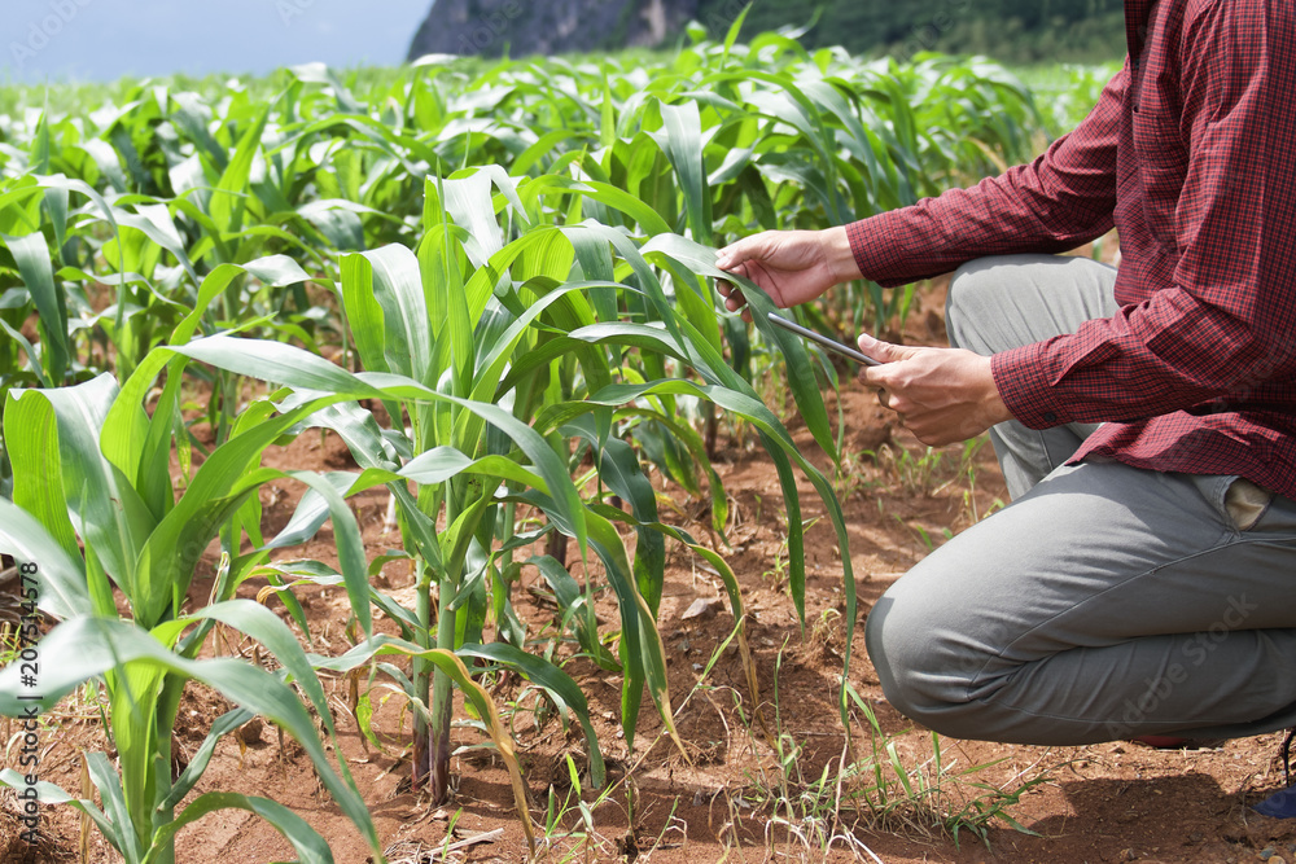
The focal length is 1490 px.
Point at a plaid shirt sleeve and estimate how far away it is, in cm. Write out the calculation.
Location: (1005, 207)
Opposite edges: (859, 270), (1113, 158)
Span in the image = sqrt((1113 - 859)**2 + (270 - 158)**2) = 278 px
Physical span ~ 31.9 cm
Depth = focal length * physical span / span in the image = 1490 * 31.9 / 278 = 171.0 cm
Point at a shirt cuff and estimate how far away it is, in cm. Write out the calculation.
Location: (1028, 387)
Opposite edges: (1005, 351), (1053, 426)
Span in the image = sqrt((1053 - 1005)**2 + (426 - 351)**2) = 89 px
Physical span ~ 8.3 cm
Depth = focal length * physical span / span in the image = 1490 * 8.3 / 89 = 139.0 cm
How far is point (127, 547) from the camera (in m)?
1.150
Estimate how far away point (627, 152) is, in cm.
182.1
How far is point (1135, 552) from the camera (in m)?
1.369
